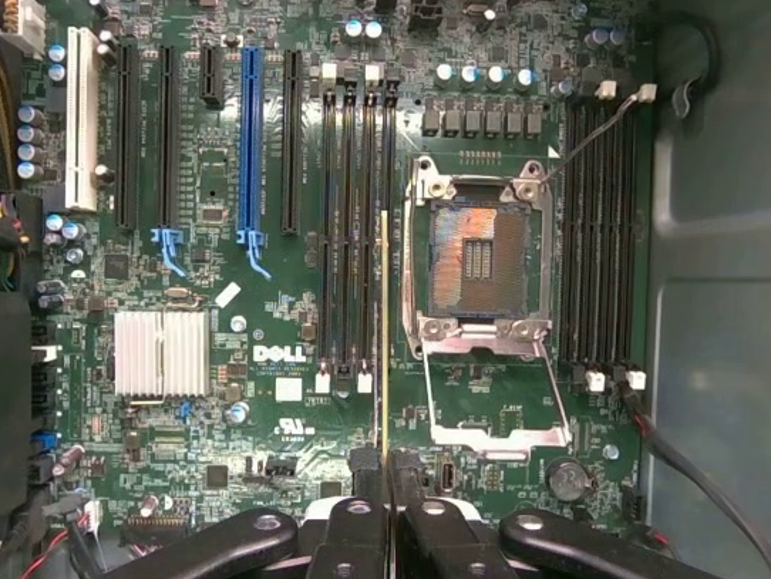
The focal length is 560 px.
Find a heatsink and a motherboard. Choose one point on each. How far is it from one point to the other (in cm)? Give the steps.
Heatsink: at (158, 344), depth ≈ 27.9 cm
Motherboard: at (323, 248), depth ≈ 28.5 cm
Gap in the image plane ≈ 9.5 cm
Depth gap = 28.5 - 27.9 = 0.6 cm
Distance = √(gap in the image plane² + depth gap²) = √(9.5² + 0.6²) = 9.5 cm
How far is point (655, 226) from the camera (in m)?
0.293
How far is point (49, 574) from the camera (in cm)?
28.0
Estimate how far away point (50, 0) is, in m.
0.277
